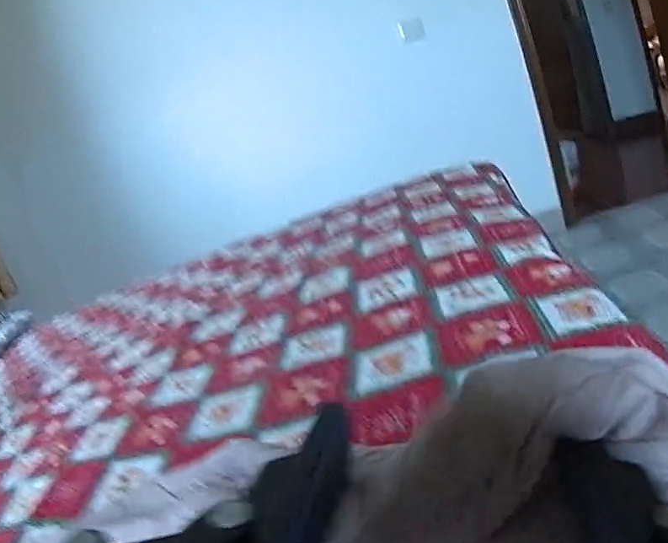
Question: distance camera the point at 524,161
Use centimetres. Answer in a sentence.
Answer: The camera is separated from the point at 524,161 by 202.3 centimetres.

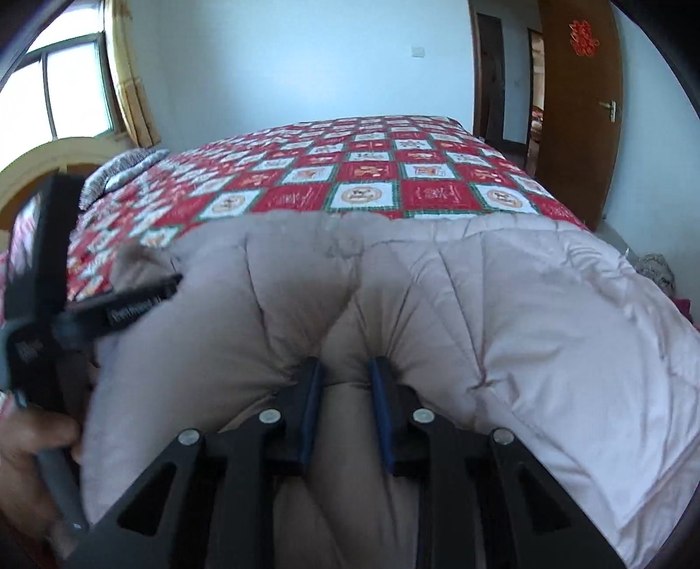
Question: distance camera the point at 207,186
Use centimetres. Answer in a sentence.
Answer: The camera is separated from the point at 207,186 by 41.1 centimetres.

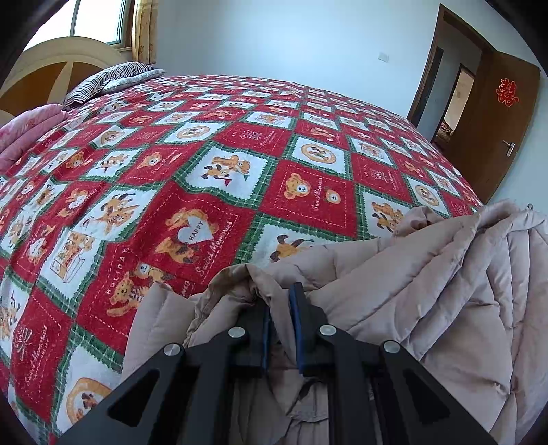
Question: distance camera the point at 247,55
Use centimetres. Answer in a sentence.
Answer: The camera is separated from the point at 247,55 by 130.1 centimetres.

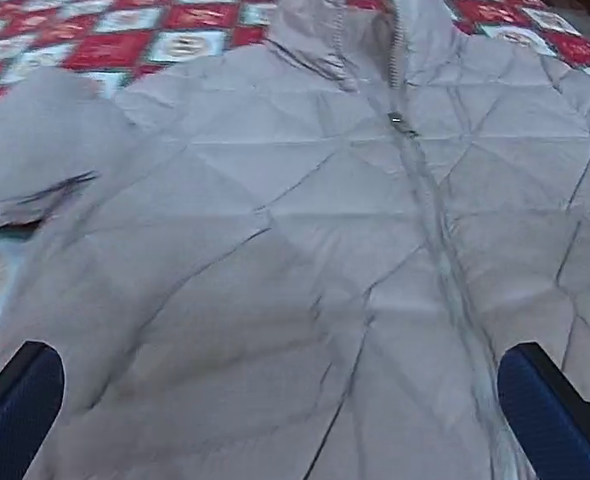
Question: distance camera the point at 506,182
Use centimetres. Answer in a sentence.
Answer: The camera is separated from the point at 506,182 by 31.8 centimetres.

